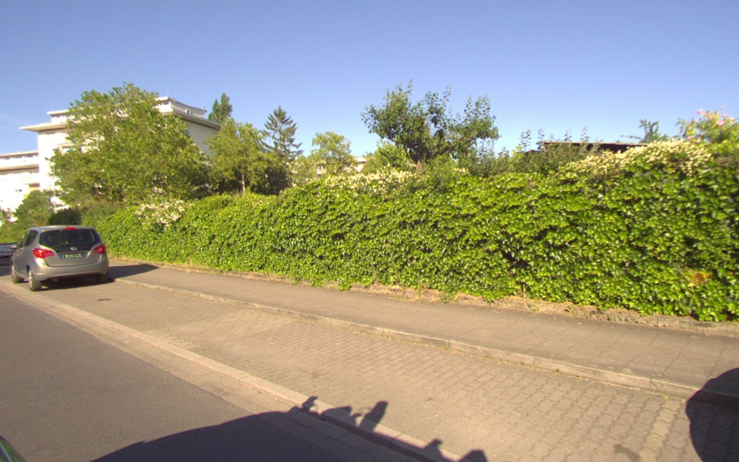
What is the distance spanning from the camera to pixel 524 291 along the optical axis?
22.6 ft

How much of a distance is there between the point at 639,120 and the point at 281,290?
26900mm

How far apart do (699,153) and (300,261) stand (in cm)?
743

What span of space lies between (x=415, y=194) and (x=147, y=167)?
33.9 meters

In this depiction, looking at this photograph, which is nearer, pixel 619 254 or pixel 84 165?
pixel 619 254

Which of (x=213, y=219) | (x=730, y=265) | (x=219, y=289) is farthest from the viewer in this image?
(x=213, y=219)

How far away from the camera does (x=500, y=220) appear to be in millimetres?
6689

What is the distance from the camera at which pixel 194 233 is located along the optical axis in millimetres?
13921

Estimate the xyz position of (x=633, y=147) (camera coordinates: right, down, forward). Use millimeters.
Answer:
(3301, -1010, 5742)

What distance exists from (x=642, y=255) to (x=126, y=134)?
157 feet

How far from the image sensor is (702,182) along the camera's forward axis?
5.06 metres

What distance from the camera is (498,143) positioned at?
23.5 ft

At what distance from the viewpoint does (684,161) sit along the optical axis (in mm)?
5452

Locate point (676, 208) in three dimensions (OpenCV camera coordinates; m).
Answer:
(3.52, -0.25, 5.26)

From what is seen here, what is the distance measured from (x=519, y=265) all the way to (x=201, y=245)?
9.80m

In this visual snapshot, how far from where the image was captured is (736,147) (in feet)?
17.4

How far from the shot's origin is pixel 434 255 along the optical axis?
7.69 m

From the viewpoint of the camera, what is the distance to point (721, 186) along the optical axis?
16.2ft

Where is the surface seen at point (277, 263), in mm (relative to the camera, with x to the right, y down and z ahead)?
(-2152, 726, 10743)

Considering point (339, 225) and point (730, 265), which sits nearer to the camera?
point (730, 265)

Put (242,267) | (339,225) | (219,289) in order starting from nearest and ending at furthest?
(339,225) < (219,289) < (242,267)

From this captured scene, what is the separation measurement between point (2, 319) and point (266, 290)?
4.32 meters

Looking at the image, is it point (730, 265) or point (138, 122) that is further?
point (138, 122)
